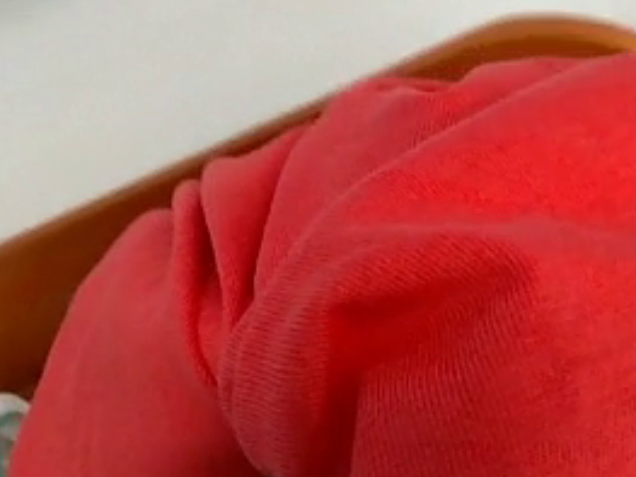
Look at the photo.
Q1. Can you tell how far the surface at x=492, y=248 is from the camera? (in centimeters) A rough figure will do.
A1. 9 cm

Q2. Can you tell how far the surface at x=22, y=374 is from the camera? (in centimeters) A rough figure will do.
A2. 40 cm

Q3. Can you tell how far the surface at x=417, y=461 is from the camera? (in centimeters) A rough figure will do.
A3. 8 cm

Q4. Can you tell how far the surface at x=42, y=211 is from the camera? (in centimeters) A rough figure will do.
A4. 52 cm

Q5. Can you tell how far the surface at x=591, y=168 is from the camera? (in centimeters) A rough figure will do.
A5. 10 cm

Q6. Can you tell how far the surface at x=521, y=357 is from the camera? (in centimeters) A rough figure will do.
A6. 8 cm

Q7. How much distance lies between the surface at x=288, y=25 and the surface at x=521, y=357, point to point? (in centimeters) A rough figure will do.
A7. 47 cm

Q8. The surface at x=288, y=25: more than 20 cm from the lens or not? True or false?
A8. True

